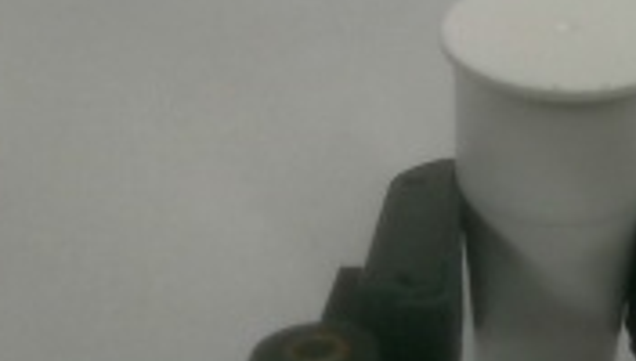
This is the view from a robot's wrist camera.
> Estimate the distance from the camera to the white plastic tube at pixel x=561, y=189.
0.076 m
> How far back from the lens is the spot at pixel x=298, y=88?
0.178 m
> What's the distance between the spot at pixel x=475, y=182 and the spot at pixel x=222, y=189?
0.098 m
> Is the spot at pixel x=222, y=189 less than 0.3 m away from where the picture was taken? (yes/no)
yes
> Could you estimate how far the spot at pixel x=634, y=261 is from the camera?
0.087 m
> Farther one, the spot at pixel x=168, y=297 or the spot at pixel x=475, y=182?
the spot at pixel x=168, y=297
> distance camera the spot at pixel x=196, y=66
0.184 m
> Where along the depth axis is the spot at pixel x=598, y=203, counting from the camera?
0.078 m
